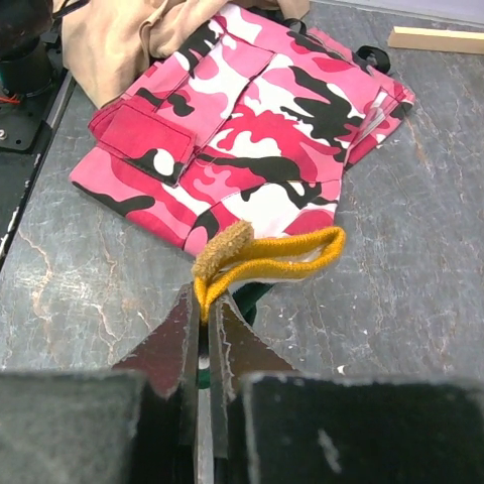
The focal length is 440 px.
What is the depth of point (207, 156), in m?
0.465
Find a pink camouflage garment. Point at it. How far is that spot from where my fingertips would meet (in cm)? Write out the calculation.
Where the fingertips would meet: at (205, 292), depth ≈ 15.0 cm
Pink camouflage garment: at (232, 135), depth ≈ 47.1 cm
Ahead = object depth - fingertip depth = 47.1 - 15.0 = 32.1 cm
Right of the fingertips ≈ 2.5 cm
Down from the fingertips ≈ -13.3 cm
Total distance = √(ahead² + right² + down²) = √(32.1² + 2.5² + (-13.3)²) = 34.8 cm
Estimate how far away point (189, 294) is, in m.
0.130
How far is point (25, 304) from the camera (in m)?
0.429
